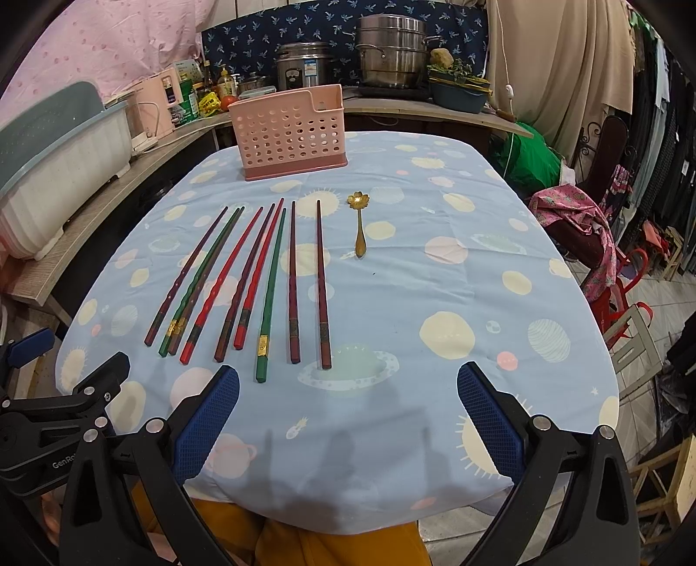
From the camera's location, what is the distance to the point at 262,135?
372mm

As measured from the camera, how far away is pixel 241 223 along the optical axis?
339mm

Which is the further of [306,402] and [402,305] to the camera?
[402,305]

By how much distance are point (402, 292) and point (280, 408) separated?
0.477 ft

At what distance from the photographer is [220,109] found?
2.822ft

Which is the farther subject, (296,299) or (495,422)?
(296,299)

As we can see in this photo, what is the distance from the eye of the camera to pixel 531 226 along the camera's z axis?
31.6cm

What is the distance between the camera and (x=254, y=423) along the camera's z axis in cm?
17.2

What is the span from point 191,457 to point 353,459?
122 mm

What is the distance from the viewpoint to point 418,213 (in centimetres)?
32.9

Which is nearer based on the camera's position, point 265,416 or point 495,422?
point 495,422

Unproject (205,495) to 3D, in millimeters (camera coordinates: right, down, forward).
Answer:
(-105, 148, 133)

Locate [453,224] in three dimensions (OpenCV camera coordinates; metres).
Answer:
(0.129, -0.084, 0.310)

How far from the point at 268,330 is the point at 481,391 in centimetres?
17.8

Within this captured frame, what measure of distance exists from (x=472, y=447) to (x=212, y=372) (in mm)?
211

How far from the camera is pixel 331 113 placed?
364mm

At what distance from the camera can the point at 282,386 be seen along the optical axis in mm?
192

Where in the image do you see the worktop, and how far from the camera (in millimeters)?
[348,444], 163 millimeters
